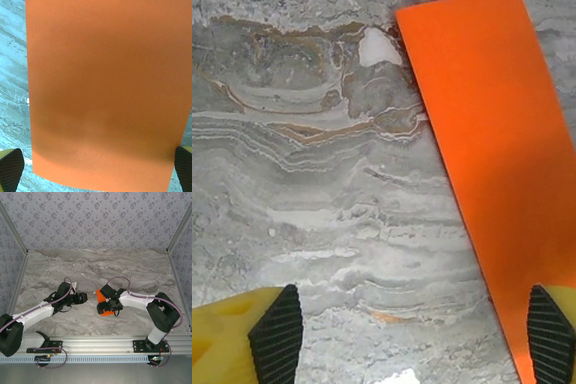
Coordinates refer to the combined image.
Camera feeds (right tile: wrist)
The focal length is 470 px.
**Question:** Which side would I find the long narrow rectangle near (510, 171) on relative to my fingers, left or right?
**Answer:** Right.

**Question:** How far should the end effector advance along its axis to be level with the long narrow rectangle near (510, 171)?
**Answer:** 0.136 metres.

